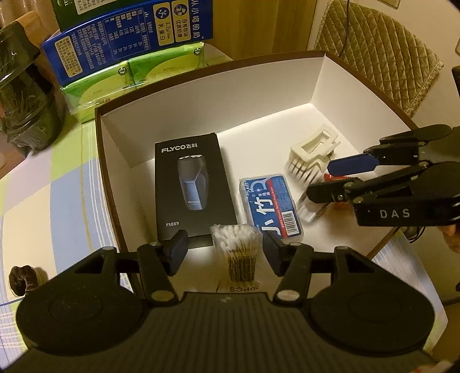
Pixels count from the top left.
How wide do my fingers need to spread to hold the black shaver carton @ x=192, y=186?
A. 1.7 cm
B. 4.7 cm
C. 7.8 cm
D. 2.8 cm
C. 7.8 cm
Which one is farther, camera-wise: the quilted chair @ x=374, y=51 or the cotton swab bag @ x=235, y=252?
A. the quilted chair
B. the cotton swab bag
A. the quilted chair
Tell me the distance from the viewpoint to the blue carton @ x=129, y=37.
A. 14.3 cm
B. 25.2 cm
B. 25.2 cm
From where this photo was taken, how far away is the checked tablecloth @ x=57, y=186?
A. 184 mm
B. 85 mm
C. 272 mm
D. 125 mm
C. 272 mm
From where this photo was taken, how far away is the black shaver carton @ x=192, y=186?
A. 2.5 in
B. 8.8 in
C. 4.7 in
B. 8.8 in
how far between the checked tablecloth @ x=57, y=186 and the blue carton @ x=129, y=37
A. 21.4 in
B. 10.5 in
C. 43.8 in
B. 10.5 in
